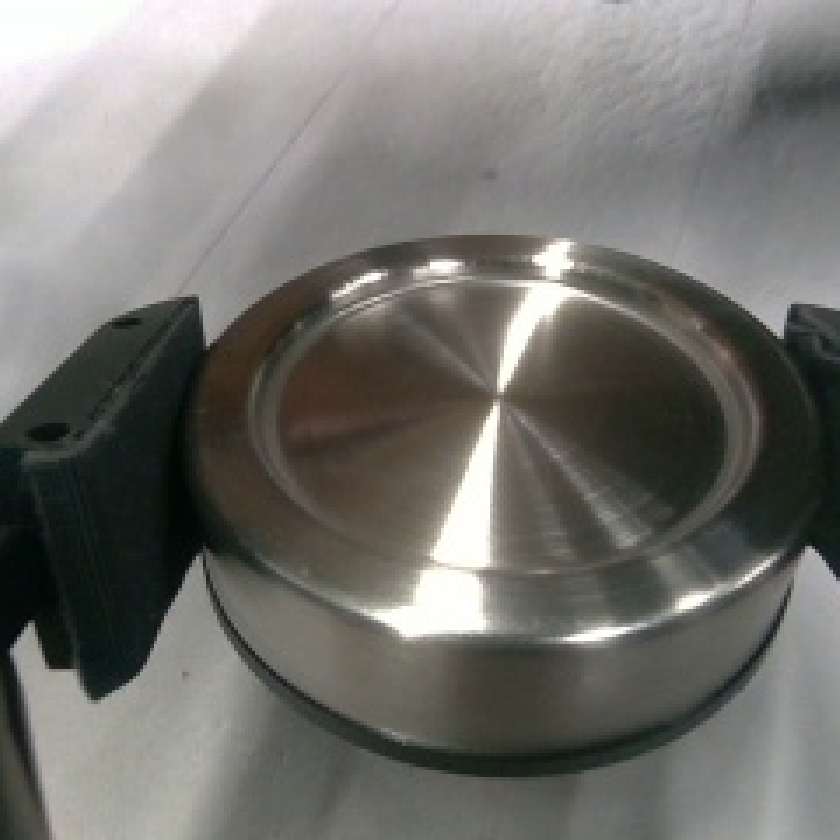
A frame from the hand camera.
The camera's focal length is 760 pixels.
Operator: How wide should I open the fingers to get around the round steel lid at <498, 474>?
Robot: 2.5 inches.
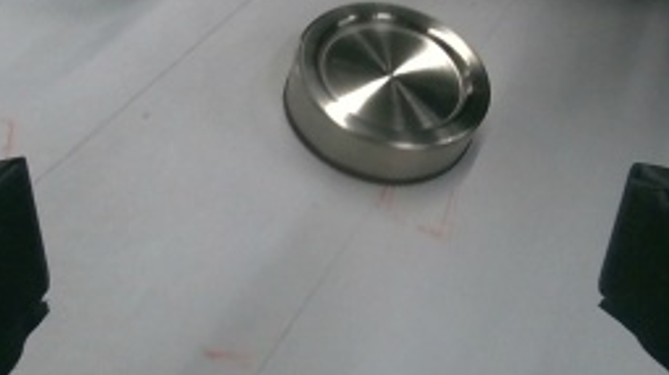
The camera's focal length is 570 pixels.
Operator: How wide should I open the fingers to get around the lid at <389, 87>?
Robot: 2.6 inches.
